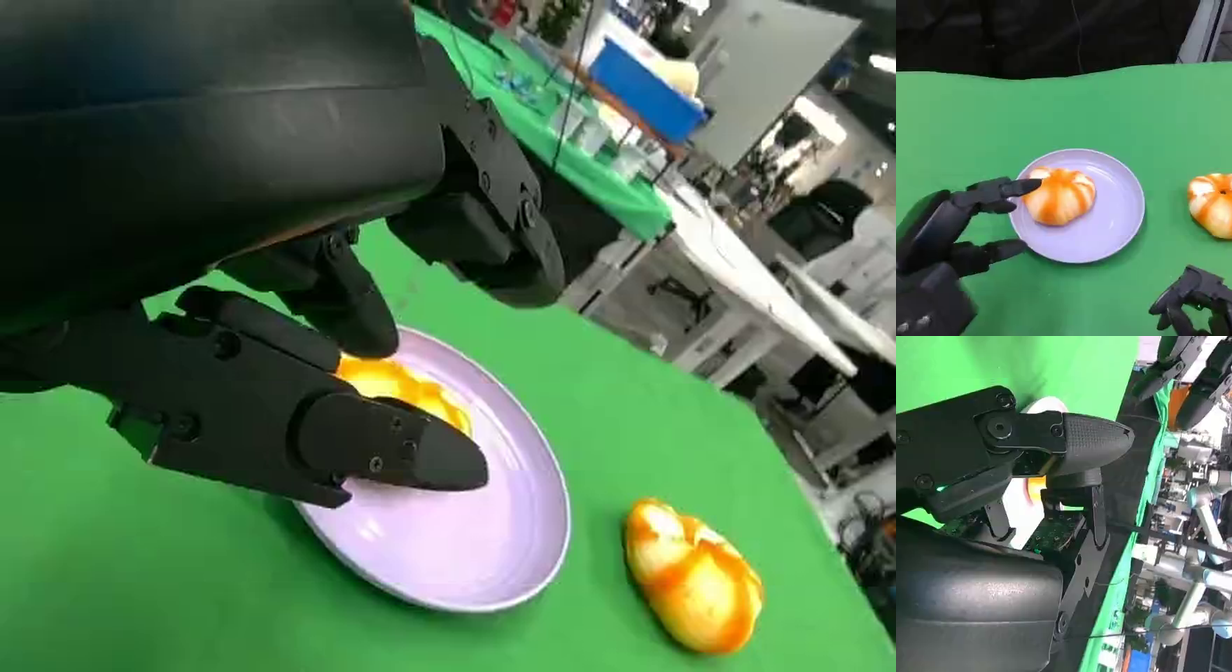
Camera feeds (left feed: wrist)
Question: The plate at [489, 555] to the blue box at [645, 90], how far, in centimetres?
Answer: About 99.4 cm.

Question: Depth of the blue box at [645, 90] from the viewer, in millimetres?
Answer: About 1033 mm.

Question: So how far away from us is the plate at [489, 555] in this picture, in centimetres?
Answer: About 31.1 cm.

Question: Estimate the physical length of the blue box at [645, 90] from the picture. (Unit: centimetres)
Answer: About 23.4 cm.

